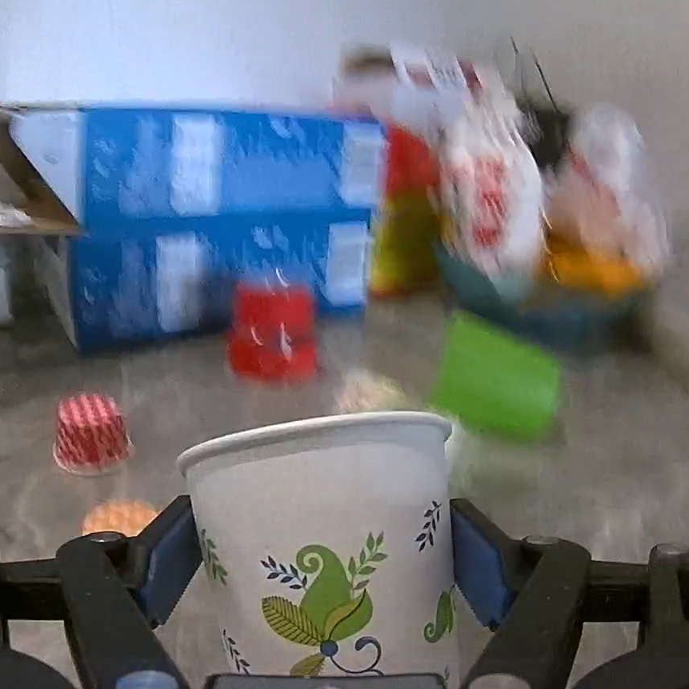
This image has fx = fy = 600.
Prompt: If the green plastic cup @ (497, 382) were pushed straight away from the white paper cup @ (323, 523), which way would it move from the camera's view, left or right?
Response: right

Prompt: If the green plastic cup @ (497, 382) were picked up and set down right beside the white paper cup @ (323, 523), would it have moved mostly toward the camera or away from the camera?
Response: toward the camera

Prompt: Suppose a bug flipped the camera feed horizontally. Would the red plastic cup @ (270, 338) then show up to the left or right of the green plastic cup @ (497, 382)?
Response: right

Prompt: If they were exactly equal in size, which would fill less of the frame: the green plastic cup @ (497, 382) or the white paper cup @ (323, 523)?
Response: the green plastic cup

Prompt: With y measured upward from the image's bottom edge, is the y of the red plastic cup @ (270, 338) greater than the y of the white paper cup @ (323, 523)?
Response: yes

